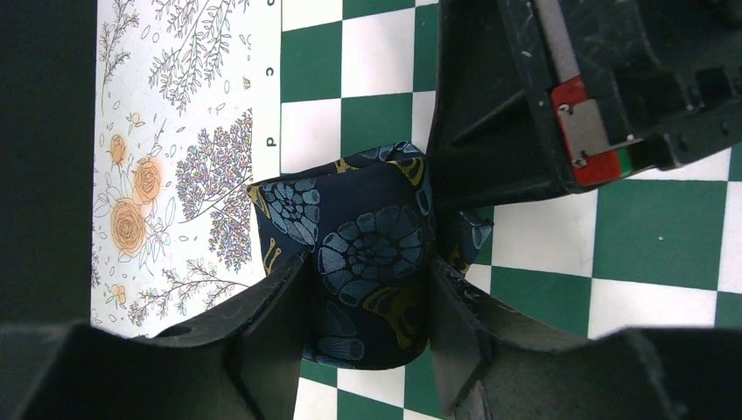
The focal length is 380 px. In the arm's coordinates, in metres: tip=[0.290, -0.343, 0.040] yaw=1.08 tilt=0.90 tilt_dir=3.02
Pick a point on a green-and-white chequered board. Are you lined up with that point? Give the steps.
Green-and-white chequered board: pixel (609, 258)
Spot straight below the gripper: (367, 261)
Error right in the picture ≈ 0.087 m
Error up in the picture ≈ 0.003 m
Picture right, in the arm's axes = (cos(yaw), sin(yaw)) = (cos(1.08), sin(1.08)) = (0.471, 0.882)
Picture up, in the arm's axes = (-sin(yaw), cos(yaw)) = (-0.882, 0.471)
Move = error right × picture right + error up × picture up = 0.087 × (0.471, 0.882) + 0.003 × (-0.882, 0.471) = (0.038, 0.078) m
New position = tip + move = (0.290, -0.343) + (0.038, 0.078) = (0.328, -0.265) m
Distance to move = √(0.038² + 0.078²) = 0.087 m
Lined up (within 0.02 m)? 0.087 ≥ 0.02, so no
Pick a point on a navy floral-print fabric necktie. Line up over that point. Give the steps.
Navy floral-print fabric necktie: pixel (346, 210)
Spot straight below the gripper: (367, 261)
Error right in the picture ≈ 0.007 m (measured parallel to the ground, though from here the point appears left of the landing spot)
Error up in the picture ≈ 0.022 m
Picture right, in the arm's axes = (cos(yaw), sin(yaw)) = (cos(1.08), sin(1.08)) = (0.471, 0.882)
Picture up, in the arm's axes = (-sin(yaw), cos(yaw)) = (-0.882, 0.471)
Move = error right × picture right + error up × picture up = 0.007 × (0.471, 0.882) + 0.022 × (-0.882, 0.471) = (-0.016, 0.017) m
New position = tip + move = (0.290, -0.343) + (-0.016, 0.017) = (0.274, -0.326) m
Distance to move = √((-0.016)² + 0.017²) = 0.023 m
Lined up before the move (within 0.02 m)? 0.023 ≥ 0.02, so no
